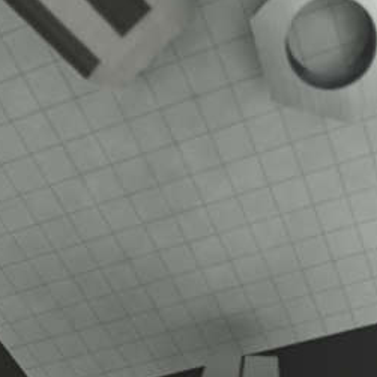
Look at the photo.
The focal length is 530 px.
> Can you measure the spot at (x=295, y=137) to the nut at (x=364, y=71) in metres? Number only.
0.024
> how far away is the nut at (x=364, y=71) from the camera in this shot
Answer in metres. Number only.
0.094
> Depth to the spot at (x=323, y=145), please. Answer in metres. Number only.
0.113
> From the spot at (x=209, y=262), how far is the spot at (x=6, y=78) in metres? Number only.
0.060
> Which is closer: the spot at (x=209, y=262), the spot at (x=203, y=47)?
spot at (x=203, y=47)
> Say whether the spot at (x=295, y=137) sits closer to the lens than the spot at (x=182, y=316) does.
Yes
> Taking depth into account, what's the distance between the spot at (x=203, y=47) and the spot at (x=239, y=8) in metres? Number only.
0.011
